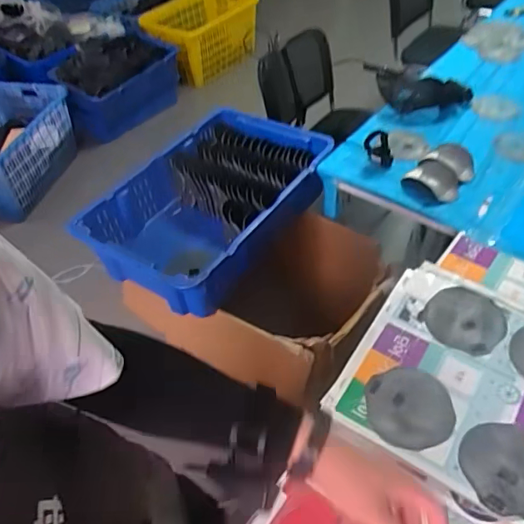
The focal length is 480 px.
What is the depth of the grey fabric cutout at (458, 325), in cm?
93.6
